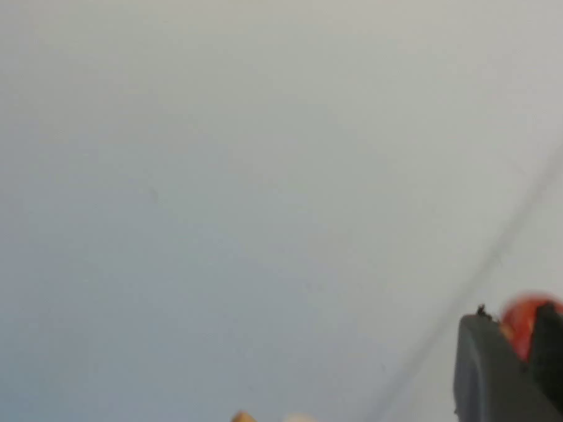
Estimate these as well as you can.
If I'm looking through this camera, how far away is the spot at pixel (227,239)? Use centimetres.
60.9
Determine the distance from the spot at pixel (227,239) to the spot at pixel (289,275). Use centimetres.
8.0
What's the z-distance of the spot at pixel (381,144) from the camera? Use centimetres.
61.6
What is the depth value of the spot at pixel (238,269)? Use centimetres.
61.5
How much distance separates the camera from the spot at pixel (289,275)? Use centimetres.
62.4
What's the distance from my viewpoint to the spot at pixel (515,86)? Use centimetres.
62.7
